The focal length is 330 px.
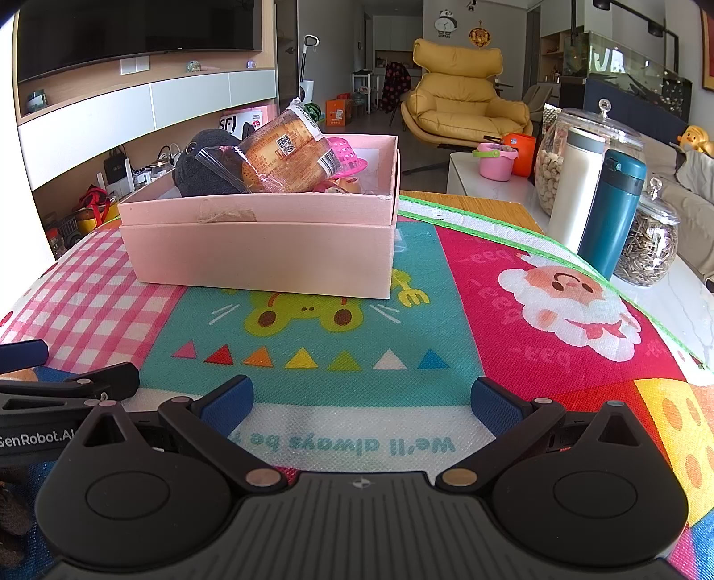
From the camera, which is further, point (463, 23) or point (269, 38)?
point (463, 23)

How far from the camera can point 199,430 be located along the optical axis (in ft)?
0.228

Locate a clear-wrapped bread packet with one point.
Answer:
(284, 157)

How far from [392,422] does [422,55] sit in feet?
8.034

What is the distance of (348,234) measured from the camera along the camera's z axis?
0.181m

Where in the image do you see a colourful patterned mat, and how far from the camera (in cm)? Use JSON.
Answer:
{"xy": [513, 313], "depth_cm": 19.8}

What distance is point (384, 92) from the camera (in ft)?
11.440

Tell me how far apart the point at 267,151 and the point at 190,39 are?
5.133 feet

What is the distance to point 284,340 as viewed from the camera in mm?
183

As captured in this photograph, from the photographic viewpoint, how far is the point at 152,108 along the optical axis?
2.980ft

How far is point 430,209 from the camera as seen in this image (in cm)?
32.5

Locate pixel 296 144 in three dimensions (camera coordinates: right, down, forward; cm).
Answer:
(-4.7, -11.2, 21.8)

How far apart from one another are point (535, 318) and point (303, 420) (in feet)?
0.502

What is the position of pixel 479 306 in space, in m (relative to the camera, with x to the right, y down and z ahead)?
(0.076, 0.003, 0.206)

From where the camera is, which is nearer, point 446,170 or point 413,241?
point 413,241

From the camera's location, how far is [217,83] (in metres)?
1.230

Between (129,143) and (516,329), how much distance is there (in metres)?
1.662

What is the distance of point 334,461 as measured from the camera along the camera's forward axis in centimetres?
12.6

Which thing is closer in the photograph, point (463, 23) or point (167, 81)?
point (167, 81)
